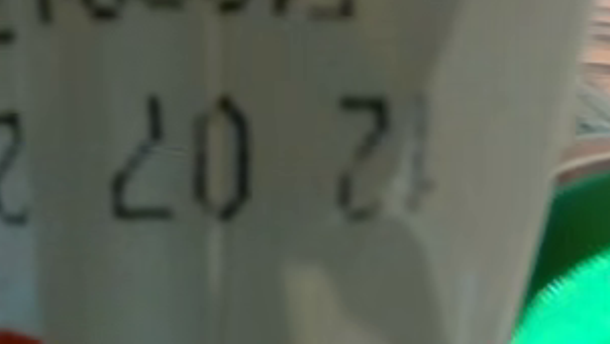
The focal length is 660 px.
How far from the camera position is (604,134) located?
0.519 feet

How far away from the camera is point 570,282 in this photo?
0.439 ft

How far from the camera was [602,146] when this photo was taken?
0.504ft

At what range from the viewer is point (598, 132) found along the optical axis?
0.525 ft
